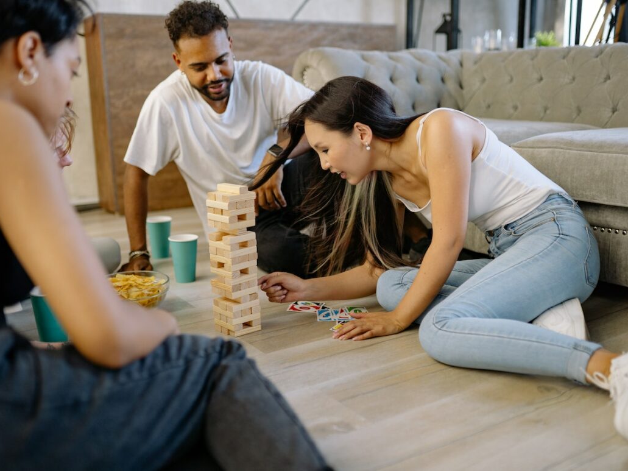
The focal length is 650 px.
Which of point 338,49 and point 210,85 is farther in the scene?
point 338,49

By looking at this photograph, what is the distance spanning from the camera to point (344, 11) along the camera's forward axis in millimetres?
4458

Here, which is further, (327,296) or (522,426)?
(327,296)

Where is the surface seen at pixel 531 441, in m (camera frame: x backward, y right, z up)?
(-1.23, 0.41, -0.39)

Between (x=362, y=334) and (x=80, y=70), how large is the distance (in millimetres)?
2778

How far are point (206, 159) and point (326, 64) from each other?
91 centimetres

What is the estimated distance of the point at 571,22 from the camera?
4969 millimetres

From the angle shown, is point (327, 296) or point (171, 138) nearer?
point (327, 296)

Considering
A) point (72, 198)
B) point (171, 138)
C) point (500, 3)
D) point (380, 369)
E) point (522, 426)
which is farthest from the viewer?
point (500, 3)

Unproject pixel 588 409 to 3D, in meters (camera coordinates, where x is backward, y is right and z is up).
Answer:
(-1.35, 0.57, -0.36)

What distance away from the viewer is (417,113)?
3.27 meters

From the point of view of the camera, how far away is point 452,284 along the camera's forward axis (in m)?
1.92

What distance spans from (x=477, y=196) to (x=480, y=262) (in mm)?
317

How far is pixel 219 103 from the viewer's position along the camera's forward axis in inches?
96.3

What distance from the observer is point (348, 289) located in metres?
2.02

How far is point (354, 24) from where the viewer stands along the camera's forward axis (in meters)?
4.25

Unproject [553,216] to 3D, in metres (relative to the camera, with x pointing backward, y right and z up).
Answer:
(-1.75, 0.64, 0.05)

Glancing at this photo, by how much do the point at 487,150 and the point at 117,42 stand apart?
2455 mm

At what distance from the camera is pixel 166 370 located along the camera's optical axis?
3.19 feet

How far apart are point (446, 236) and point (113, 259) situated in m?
1.30

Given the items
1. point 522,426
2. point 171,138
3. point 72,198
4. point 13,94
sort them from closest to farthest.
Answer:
point 13,94, point 522,426, point 171,138, point 72,198

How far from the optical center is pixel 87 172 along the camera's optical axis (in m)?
3.89

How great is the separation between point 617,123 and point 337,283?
1612 millimetres
